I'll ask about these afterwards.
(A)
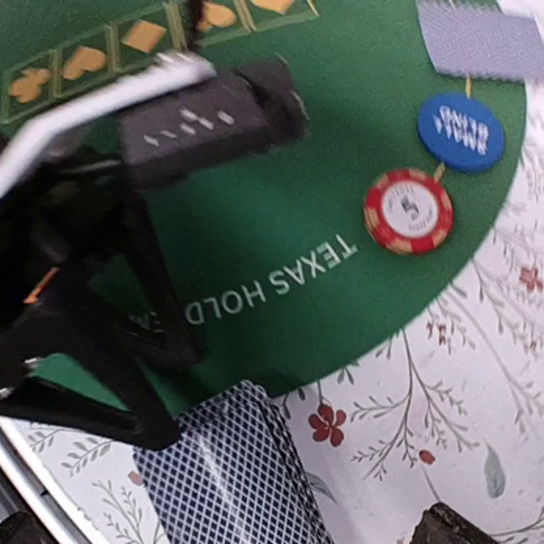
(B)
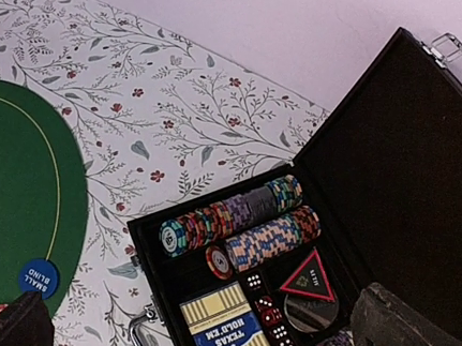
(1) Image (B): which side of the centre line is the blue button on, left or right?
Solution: Left.
